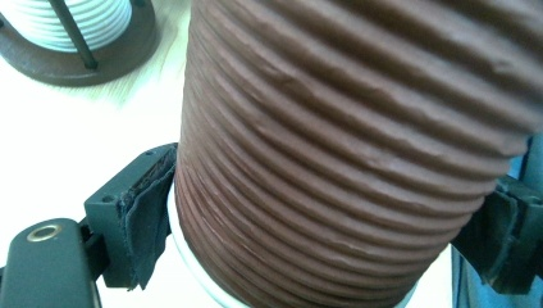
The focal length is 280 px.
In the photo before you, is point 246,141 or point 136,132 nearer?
point 246,141

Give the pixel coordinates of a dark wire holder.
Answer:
[96,31]

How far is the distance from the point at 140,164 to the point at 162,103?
5.23 inches

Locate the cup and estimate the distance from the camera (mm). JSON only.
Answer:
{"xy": [346, 154], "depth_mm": 44}

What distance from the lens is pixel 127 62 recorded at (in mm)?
196

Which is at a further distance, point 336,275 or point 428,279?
point 428,279

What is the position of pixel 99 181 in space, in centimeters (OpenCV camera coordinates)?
(-10.8, 1.7, 17.4)

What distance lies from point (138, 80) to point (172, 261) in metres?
0.13

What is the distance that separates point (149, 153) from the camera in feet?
0.29

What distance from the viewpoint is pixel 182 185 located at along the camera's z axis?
0.228ft

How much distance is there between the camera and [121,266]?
2.75 inches

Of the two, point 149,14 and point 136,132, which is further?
point 149,14

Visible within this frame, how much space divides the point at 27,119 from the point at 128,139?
6.2 centimetres

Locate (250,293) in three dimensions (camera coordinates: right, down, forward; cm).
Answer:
(-0.5, 3.1, 6.3)

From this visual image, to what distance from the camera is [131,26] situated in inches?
7.99

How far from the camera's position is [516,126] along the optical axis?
0.145ft

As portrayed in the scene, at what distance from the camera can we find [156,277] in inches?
6.40

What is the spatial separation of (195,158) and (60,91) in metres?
0.18

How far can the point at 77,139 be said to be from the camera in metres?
0.18
